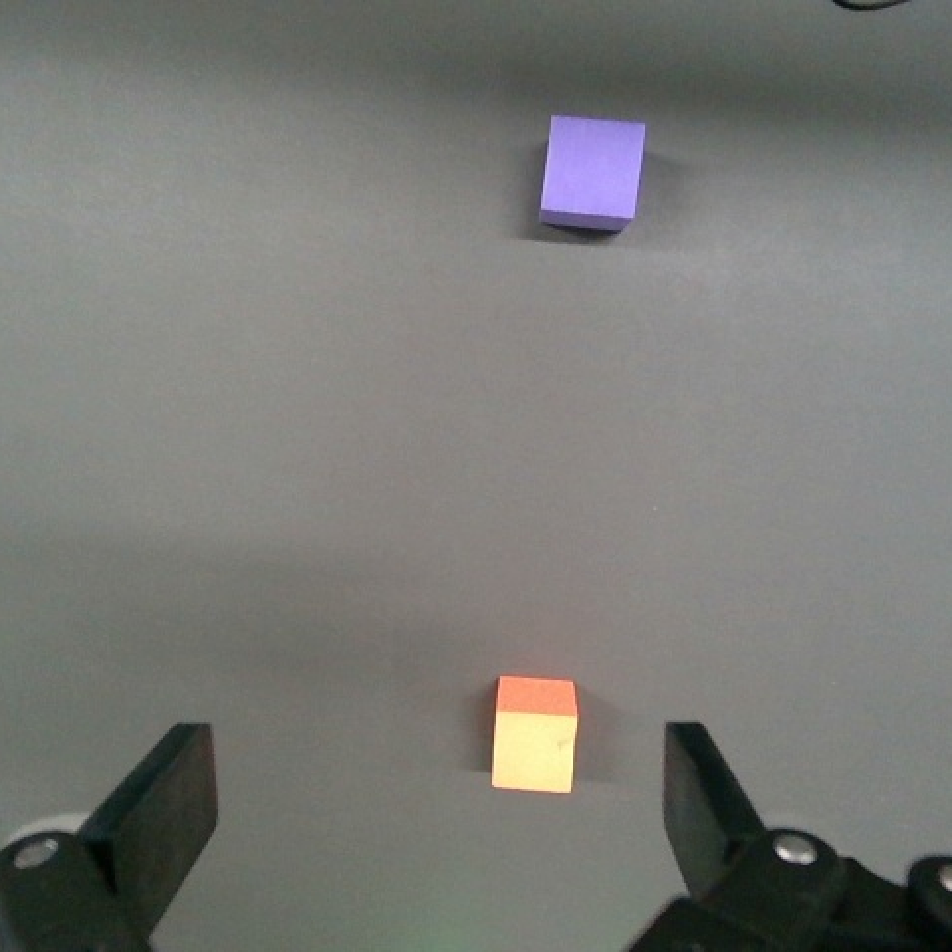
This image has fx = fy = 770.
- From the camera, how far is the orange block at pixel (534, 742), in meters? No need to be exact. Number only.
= 0.57
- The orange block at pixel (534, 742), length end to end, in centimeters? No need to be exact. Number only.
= 9
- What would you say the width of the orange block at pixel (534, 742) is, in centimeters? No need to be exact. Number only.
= 6
